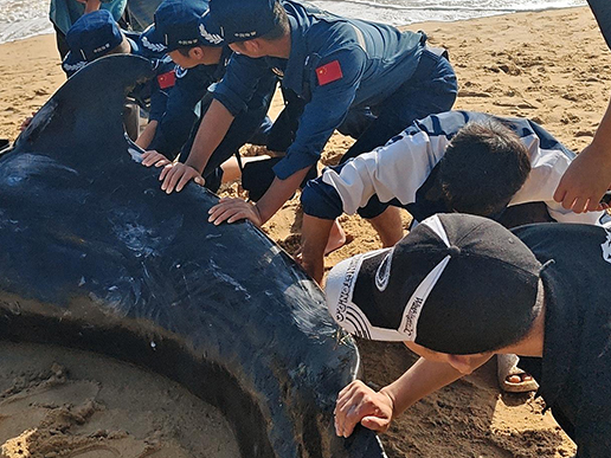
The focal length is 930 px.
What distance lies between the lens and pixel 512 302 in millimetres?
2164

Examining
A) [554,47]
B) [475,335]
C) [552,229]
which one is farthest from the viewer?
[554,47]

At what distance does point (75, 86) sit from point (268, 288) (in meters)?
1.55

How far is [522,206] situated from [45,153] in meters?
2.32

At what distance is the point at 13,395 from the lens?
14.1ft

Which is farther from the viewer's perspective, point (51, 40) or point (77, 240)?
point (51, 40)

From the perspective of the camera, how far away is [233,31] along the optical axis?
4.47 metres

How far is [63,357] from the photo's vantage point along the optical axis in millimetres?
4526

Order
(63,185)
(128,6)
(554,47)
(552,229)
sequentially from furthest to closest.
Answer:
(554,47) → (128,6) → (63,185) → (552,229)

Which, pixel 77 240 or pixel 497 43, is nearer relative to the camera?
pixel 77 240

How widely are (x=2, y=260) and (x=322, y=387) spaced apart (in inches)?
82.3

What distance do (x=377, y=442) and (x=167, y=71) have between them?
3544mm

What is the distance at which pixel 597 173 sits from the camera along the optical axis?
319 centimetres

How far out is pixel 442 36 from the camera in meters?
8.82

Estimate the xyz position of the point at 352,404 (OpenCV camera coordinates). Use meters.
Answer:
(0.14, 0.54, 2.87)

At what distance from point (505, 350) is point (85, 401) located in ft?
8.12

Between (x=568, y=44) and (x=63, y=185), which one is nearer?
(x=63, y=185)

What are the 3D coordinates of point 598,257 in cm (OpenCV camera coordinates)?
(72, 7, 240)

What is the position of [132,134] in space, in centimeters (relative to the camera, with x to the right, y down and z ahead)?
(-104, -57, 550)

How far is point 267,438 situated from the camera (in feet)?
10.9

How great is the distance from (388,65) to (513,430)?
6.34 ft

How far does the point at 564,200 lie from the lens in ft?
10.8

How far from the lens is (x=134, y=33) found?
5.94 m
